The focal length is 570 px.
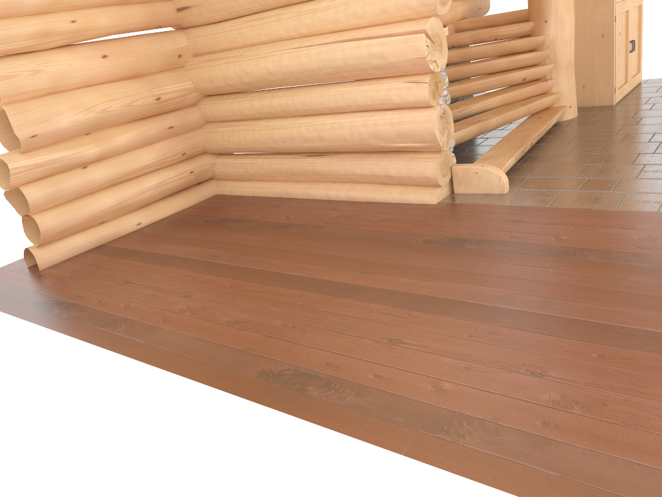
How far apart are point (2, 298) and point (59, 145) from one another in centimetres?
158

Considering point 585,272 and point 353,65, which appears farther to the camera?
point 353,65

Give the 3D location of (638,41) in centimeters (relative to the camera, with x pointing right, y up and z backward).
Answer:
(480, 323, -895)

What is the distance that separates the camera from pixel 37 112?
538 centimetres

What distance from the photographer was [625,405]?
8.10 feet

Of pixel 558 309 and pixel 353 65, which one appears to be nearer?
pixel 558 309

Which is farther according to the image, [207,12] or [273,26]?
[207,12]

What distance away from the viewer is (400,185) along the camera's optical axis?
5.65 m

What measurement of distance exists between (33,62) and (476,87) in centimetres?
493

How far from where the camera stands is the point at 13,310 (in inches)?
186

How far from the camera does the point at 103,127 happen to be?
5984 millimetres

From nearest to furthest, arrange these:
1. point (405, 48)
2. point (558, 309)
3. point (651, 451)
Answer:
1. point (651, 451)
2. point (558, 309)
3. point (405, 48)

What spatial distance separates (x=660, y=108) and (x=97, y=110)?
22.2ft

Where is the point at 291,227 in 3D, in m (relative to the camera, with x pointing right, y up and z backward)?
(-0.37, 0.20, -5.48)

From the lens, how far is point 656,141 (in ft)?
19.7

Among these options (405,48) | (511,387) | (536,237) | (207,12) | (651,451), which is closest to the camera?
(651,451)

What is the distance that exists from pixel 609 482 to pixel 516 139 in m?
4.80

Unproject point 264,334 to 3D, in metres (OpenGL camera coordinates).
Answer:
(-0.42, -0.54, -3.62)

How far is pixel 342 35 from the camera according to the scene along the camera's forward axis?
17.6 ft

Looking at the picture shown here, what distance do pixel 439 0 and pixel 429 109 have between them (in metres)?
0.89

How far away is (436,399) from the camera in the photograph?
2726 mm

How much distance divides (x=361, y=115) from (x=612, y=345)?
3411 mm

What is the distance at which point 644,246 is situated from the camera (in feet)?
12.6
